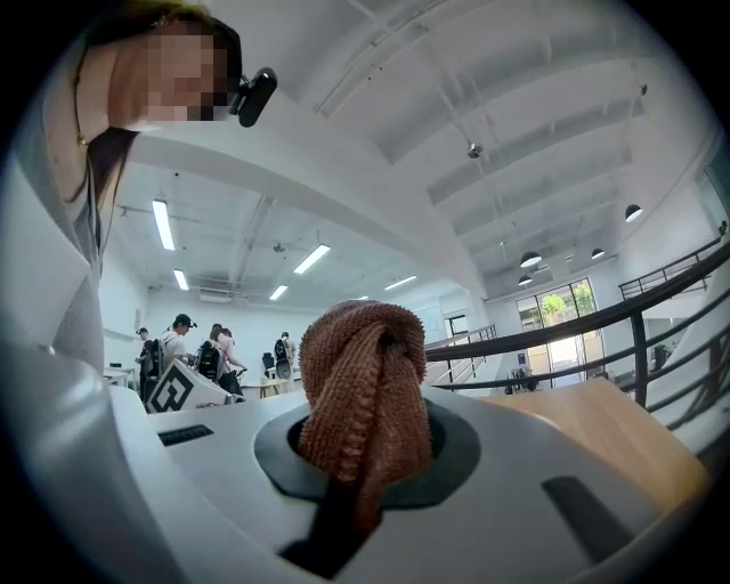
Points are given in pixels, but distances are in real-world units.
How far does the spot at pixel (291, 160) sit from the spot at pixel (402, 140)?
roughly 2.08 m
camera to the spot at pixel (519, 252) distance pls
roughly 5.28 m
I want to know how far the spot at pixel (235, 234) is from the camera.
roughly 3.31 m
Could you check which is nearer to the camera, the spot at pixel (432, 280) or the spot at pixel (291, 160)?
the spot at pixel (291, 160)
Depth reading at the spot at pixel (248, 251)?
roughly 4.00 m
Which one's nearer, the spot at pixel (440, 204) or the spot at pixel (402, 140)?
the spot at pixel (402, 140)
